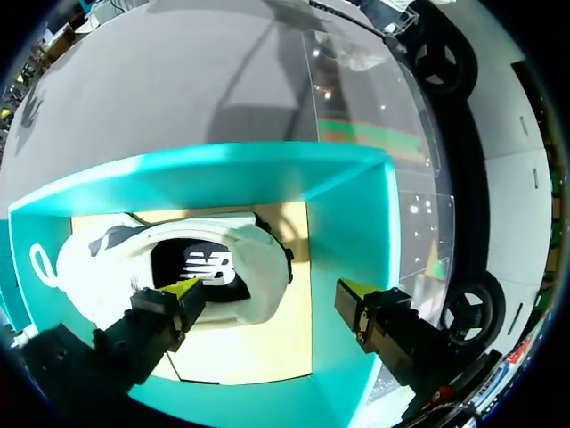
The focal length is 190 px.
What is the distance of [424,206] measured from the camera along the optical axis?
264mm

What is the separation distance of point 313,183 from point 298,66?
0.225 meters

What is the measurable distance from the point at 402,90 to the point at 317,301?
420 mm

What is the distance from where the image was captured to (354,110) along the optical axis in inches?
9.39

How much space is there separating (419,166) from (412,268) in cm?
18.4

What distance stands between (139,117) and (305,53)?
27.4 centimetres

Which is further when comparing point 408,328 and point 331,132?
point 331,132

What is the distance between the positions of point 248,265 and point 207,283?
0.073 meters

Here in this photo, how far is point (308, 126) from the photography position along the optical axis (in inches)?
8.84

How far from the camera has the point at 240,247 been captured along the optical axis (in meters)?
0.104

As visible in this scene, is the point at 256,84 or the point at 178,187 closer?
the point at 178,187

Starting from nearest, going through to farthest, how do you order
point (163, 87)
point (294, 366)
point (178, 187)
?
point (178, 187), point (163, 87), point (294, 366)

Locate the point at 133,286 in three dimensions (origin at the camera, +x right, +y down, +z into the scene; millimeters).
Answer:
(-97, 49, 91)

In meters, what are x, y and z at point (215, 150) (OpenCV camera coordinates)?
(-0.026, -0.026, 0.071)

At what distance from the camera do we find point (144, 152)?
0.186m

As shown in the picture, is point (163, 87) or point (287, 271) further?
point (163, 87)

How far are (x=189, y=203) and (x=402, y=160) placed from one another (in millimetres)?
312

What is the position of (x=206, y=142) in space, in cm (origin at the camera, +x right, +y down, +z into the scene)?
(-8.6, -8.5, 20.2)

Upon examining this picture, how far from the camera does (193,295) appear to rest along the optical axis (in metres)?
0.085

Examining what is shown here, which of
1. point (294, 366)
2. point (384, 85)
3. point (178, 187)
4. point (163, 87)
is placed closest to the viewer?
point (178, 187)

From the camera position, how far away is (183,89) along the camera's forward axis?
0.638ft

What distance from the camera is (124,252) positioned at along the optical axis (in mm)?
92

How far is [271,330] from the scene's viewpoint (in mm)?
210
